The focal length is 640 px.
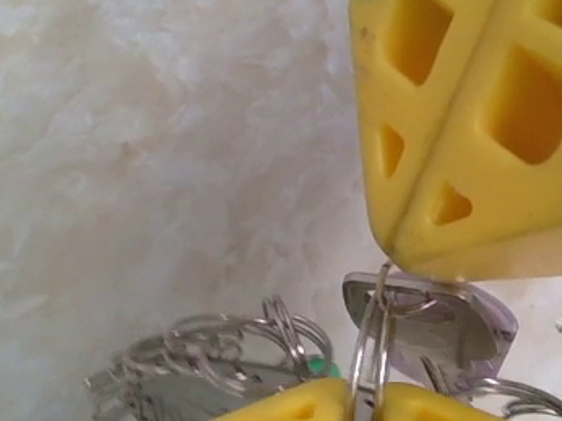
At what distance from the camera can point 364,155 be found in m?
0.083

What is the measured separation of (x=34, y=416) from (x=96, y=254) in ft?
0.231

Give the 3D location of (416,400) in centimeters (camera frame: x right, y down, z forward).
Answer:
(1.8, 2.5, 8.3)

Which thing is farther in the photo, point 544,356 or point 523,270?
point 544,356

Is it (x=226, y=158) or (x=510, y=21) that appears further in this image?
(x=226, y=158)

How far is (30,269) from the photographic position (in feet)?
0.958

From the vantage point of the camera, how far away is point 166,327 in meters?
0.267

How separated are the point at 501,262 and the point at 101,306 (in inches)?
9.06

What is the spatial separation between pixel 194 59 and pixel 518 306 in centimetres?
21.8

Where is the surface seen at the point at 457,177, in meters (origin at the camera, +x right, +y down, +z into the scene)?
(0.019, -0.004, 0.069)

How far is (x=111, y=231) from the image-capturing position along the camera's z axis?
0.978 feet

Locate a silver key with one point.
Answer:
(455,335)

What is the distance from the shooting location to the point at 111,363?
26.1cm

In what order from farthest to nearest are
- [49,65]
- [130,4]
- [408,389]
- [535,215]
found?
[130,4], [49,65], [408,389], [535,215]

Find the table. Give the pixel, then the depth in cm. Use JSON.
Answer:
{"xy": [47, 109], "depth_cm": 34.9}

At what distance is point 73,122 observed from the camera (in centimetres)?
34.1

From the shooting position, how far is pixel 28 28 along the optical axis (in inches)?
15.42

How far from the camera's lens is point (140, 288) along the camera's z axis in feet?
0.915

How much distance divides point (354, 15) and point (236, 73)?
0.890 feet
